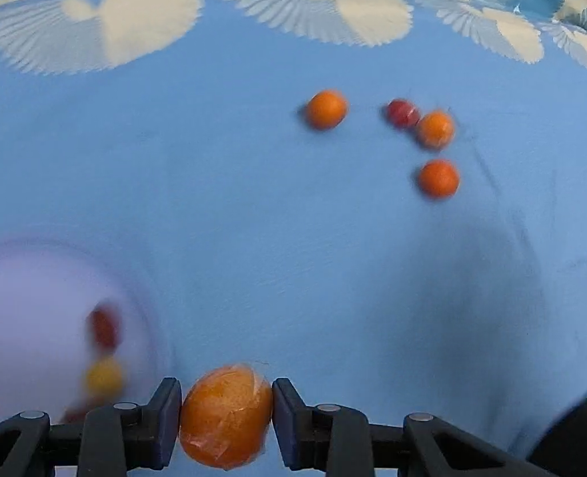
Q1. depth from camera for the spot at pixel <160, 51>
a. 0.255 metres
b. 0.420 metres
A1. b. 0.420 metres

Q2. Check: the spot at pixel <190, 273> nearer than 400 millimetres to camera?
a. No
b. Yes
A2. b. Yes

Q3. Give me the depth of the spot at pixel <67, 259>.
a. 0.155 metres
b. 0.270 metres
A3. b. 0.270 metres

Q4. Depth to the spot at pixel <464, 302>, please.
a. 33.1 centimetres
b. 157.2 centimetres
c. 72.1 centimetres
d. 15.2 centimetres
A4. a. 33.1 centimetres

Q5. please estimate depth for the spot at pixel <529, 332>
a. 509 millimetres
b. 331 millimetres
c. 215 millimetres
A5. b. 331 millimetres

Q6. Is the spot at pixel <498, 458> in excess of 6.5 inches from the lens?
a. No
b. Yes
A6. a. No

